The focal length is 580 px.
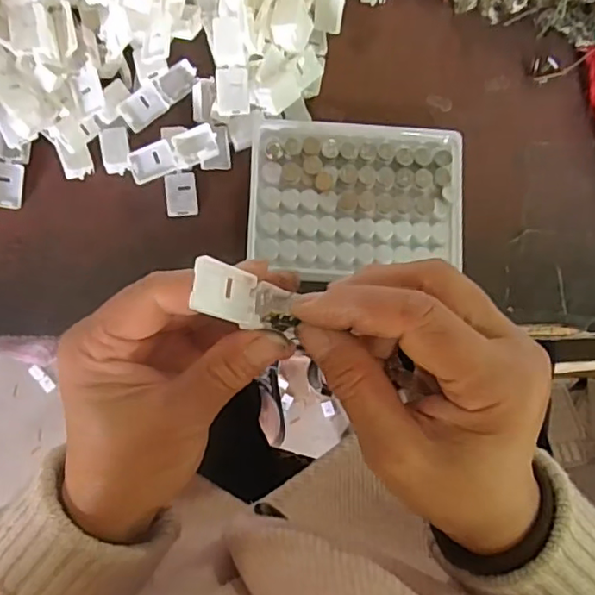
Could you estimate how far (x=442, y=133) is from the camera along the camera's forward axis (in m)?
0.372

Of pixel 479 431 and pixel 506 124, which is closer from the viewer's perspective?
pixel 479 431

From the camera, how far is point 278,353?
8.78 inches

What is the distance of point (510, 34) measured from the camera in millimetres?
412

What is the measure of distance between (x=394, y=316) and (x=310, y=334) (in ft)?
0.117

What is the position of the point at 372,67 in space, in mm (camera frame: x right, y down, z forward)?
(51, -157, 406)

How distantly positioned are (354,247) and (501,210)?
113mm

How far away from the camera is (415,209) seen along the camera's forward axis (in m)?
0.362

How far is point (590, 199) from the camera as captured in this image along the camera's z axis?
40.4 centimetres

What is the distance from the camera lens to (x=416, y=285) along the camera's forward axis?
8.51 inches

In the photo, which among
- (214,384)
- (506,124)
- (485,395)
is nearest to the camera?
(485,395)

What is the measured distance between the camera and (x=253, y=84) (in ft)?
1.187

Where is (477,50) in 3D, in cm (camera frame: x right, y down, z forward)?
(12.4, -17.1, 41.2)

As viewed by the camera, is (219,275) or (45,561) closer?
(219,275)

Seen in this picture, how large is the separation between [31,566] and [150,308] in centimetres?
12.6

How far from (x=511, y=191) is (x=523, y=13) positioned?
12.0 centimetres

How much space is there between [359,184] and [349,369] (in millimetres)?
174

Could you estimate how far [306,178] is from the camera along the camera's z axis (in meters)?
0.358

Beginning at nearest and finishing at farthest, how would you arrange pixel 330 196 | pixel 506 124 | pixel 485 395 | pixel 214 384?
pixel 485 395 < pixel 214 384 < pixel 330 196 < pixel 506 124

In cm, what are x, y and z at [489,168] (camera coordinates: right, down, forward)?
(13.0, -8.7, 40.2)

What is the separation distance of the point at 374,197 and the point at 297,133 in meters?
0.062

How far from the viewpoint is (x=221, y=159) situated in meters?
0.379

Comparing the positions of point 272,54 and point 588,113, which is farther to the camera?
point 588,113
